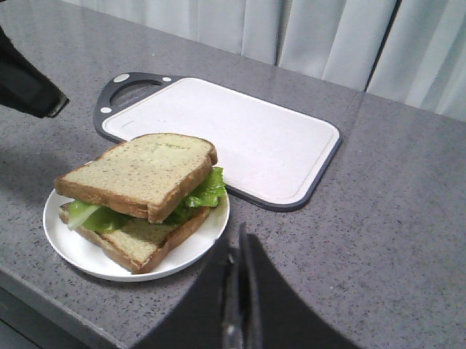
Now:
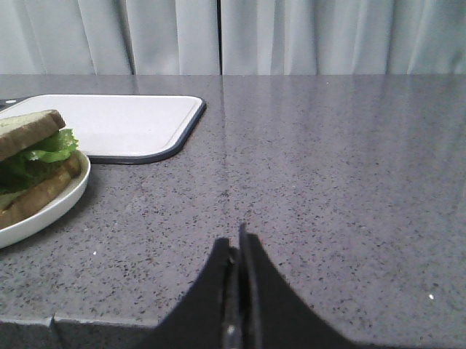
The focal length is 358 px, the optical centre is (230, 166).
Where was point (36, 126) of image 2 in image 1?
[198, 173]
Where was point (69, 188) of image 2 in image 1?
[206, 222]
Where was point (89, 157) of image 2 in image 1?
[227, 188]
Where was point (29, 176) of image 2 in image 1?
[183, 216]
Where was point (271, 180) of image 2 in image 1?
[391, 285]
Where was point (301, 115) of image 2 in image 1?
[442, 191]
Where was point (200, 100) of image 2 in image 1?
[337, 133]
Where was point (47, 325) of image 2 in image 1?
out of view
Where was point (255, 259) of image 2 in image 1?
on the gripper
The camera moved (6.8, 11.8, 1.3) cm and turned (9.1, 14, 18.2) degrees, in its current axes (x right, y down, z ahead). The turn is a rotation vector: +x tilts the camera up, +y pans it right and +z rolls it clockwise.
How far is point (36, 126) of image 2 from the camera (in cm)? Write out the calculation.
In image 1: (198, 173)
Lens distortion: small
Without the rotation = (198, 173) rotated by (-9.1, -14, -18.2) degrees = (119, 257)
Disparity in y = 257 − 126 = 131 px
Pixels from centre = 257 − 166 = 91 px
Depth = (focal length × move down − pixels from centre × move ahead) ÷ disparity = (358 × 11.8 − 91 × 1.3) ÷ 131 = (4224.4 − 118.3) ÷ 131 = 4106.1 ÷ 131 = 31.3 cm
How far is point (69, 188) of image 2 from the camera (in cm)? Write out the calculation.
In image 1: (206, 222)
Lens distortion: small
Without the rotation = (206, 222) rotated by (-9.1, -14, -18.2) degrees = (144, 305)
Disparity in y = 305 − 188 = 117 px
Pixels from centre = 305 − 166 = 139 px
Depth = (focal length × move down − pixels from centre × move ahead) ÷ disparity = (358 × 11.8 − 139 × 1.3) ÷ 117 = (4224.4 − 180.7) ÷ 117 = 4043.7 ÷ 117 = 34.6 cm
